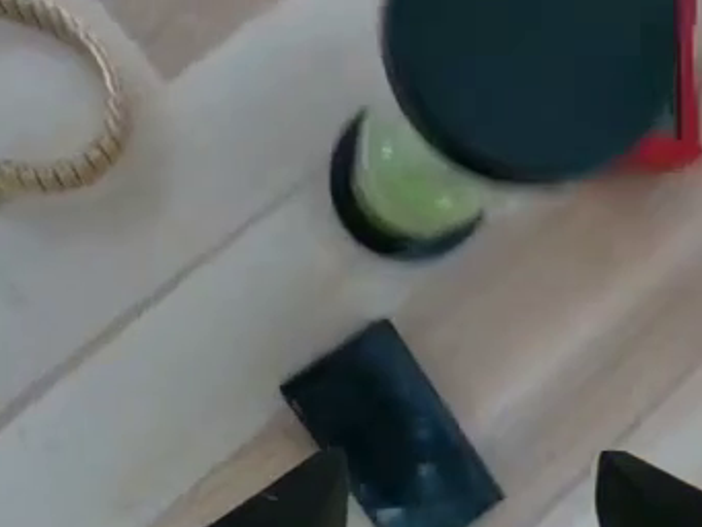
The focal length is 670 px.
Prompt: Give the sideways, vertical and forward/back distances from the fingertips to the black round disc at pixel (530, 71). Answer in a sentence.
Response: Travel 7 millimeters to the right, 62 millimeters up and 10 millimeters forward.

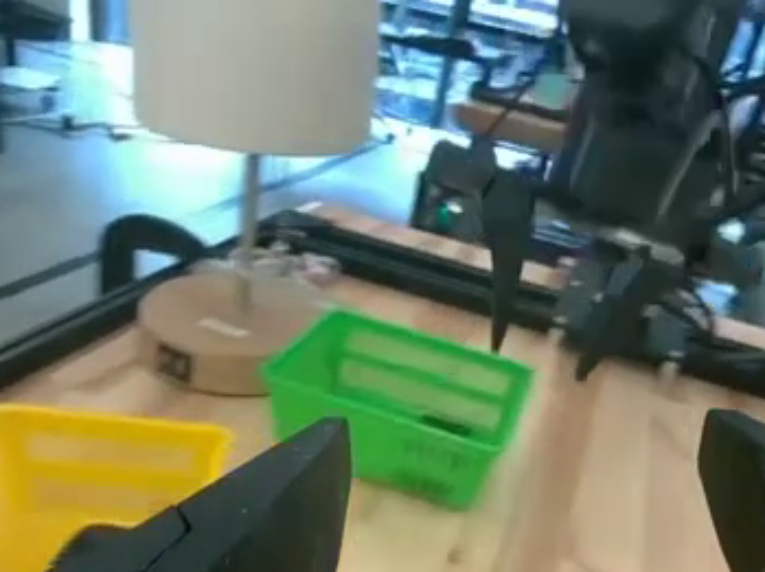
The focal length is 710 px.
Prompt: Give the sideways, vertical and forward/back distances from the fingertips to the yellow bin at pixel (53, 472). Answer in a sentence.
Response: Travel 212 millimeters to the left, 131 millimeters down and 198 millimeters forward.

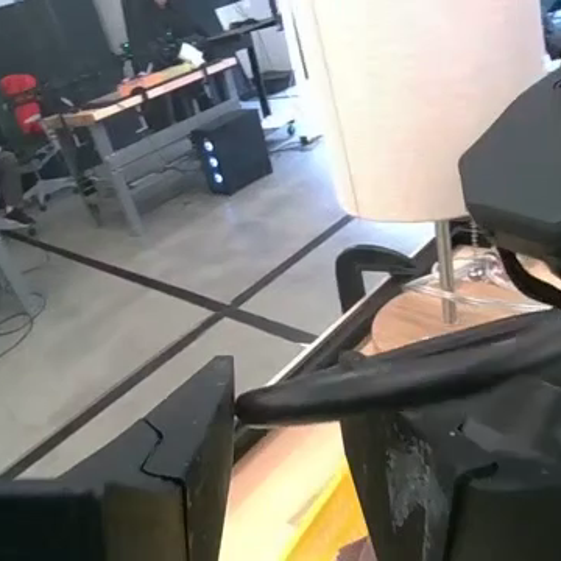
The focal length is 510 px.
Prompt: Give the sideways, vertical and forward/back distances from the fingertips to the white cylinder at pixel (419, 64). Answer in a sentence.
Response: Travel 92 millimeters to the right, 77 millimeters up and 227 millimeters forward.

